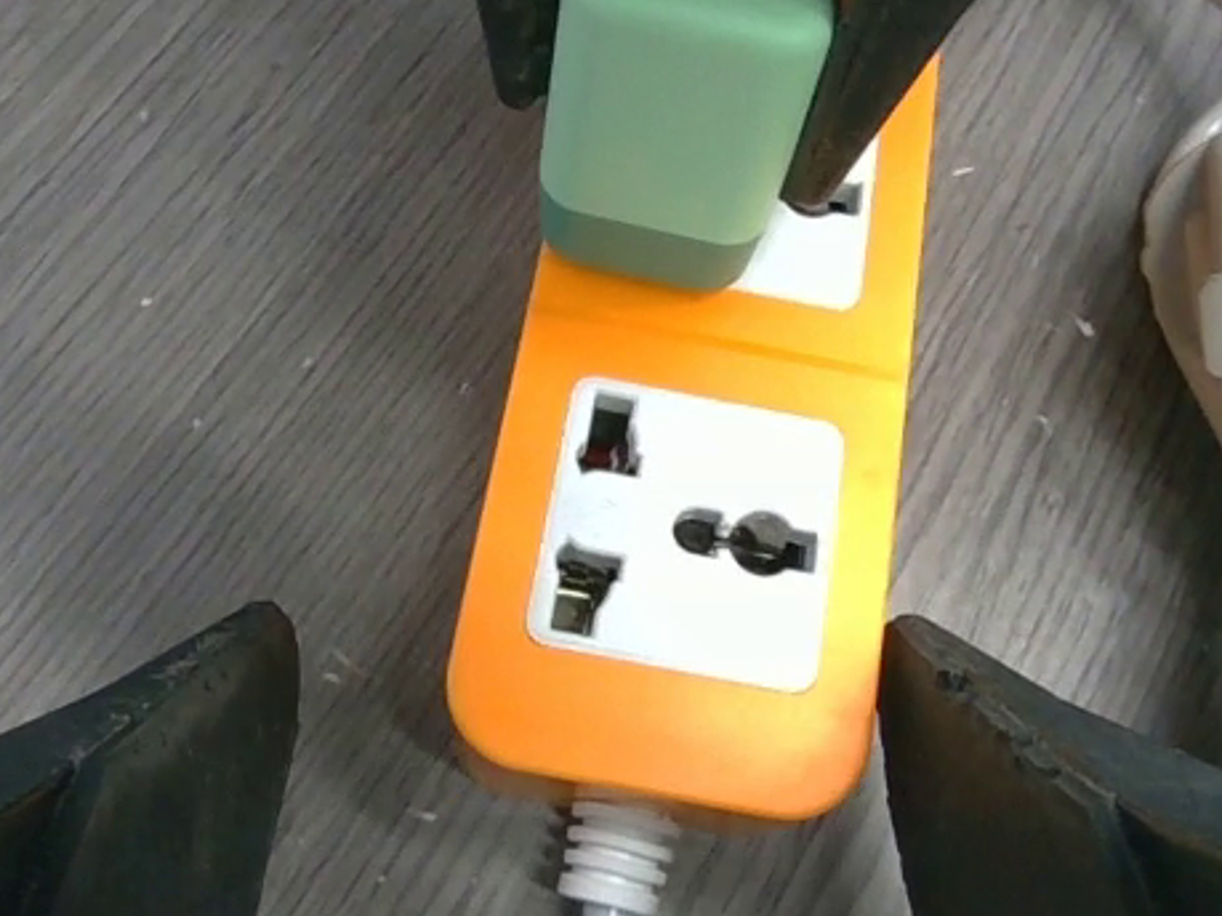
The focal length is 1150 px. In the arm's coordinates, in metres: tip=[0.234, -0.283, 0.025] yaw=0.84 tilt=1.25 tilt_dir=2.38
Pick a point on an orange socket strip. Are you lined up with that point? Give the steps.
Orange socket strip: at (576, 717)
Where the gripper would land, going straight down: (584, 635)
Offset right in the image ≈ -0.002 m
Offset up in the image ≈ -0.015 m
Image right, in the arm's axes = (cos(yaw), sin(yaw)) = (cos(0.84), sin(0.84)) = (0.667, 0.745)
Image up, in the arm's axes = (-sin(yaw), cos(yaw)) = (-0.745, 0.667)
Move = offset right × image right + offset up × image up = -0.002 × (0.667, 0.745) + (-0.015) × (-0.745, 0.667) = (0.010, -0.011) m
Target = tip + move = (0.234, -0.283) + (0.010, -0.011) = (0.244, -0.294) m
Distance to move = √(0.010² + (-0.011)²) = 0.015 m
Lined up (within 0.02 m)? 0.015 < 0.02, so yes
